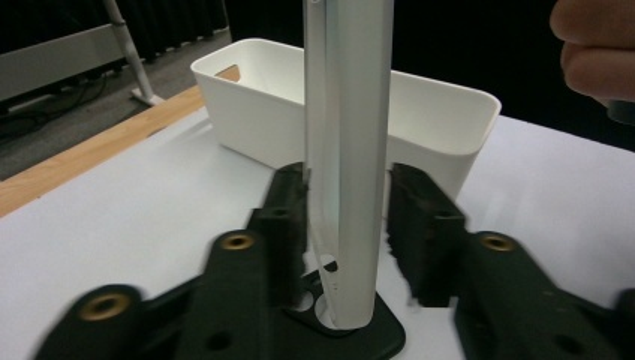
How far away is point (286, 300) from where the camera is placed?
0.283 feet

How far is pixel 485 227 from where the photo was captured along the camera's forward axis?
28.6 centimetres

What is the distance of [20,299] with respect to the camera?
0.245 m

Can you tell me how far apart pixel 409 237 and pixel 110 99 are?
2.084 meters

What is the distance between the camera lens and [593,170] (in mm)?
340

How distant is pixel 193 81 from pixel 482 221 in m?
1.915

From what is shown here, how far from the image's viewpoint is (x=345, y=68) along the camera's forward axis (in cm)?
6.1

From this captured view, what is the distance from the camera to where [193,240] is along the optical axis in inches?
11.10

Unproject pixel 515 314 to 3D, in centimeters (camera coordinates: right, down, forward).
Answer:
(3.2, 2.2, 5.2)

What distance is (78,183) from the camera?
33.9cm

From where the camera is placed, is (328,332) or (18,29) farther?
(18,29)

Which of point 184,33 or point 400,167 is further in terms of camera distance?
point 184,33

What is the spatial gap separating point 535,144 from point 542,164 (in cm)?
3.5

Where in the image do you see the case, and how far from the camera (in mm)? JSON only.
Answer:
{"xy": [348, 113], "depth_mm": 64}

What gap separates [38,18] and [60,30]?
0.088 metres

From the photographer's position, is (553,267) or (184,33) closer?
(553,267)

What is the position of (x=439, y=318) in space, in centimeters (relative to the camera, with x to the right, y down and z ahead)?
(8.6, 9.7, 22.8)

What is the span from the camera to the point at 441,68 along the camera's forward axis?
2.478 feet
